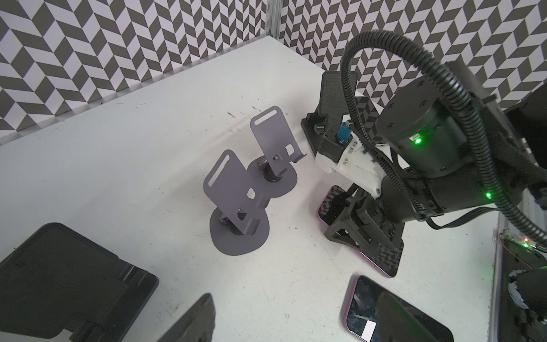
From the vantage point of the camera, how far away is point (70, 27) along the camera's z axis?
0.366 meters

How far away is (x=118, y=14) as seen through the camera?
1.308 ft

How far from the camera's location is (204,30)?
1.733 ft

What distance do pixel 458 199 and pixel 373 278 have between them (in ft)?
0.586

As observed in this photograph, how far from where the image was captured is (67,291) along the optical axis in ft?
0.630

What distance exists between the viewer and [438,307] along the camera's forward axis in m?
0.276

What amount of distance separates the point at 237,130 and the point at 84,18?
0.273 m

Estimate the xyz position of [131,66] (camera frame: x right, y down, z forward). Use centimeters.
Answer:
(-27.3, -18.9, 45.2)

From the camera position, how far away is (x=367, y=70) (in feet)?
1.855

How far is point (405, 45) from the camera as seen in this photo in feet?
0.399

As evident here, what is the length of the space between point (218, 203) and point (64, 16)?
1.218 feet

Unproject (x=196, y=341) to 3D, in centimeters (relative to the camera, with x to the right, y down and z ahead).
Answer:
(-2.7, 5.6, 7.4)

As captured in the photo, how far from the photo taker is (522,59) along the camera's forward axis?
374mm

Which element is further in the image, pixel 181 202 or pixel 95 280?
pixel 181 202

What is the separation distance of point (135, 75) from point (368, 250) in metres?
0.524

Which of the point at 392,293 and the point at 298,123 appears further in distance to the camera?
the point at 298,123

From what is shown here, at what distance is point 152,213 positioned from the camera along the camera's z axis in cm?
30.9

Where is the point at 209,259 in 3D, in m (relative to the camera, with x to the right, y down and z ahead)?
(-0.083, 0.111, 0.283)

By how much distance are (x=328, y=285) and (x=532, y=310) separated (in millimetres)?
313

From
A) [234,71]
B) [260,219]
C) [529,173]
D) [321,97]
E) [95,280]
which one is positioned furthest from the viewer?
[234,71]

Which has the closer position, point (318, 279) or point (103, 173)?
point (318, 279)

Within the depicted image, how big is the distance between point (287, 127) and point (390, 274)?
0.249m

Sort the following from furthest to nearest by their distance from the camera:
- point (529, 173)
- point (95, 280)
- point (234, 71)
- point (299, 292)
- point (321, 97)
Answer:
point (234, 71)
point (321, 97)
point (299, 292)
point (95, 280)
point (529, 173)
